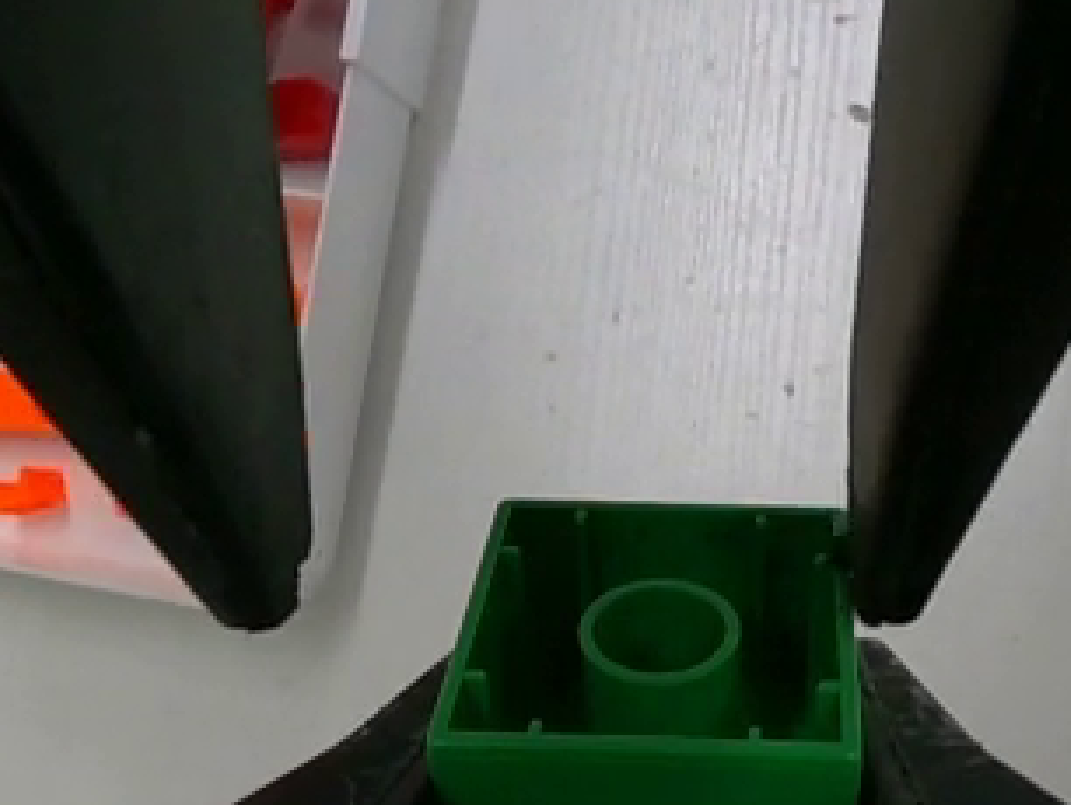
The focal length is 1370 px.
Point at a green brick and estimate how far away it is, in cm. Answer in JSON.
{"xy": [649, 719], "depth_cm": 11.5}
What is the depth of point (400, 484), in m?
0.36
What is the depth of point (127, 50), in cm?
7.4
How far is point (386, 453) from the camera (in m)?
0.36
